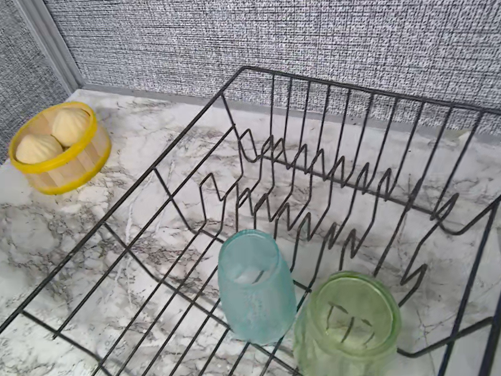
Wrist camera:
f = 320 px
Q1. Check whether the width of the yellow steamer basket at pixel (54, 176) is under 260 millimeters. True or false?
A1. true

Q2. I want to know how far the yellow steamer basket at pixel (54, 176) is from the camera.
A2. 533 millimeters or so.

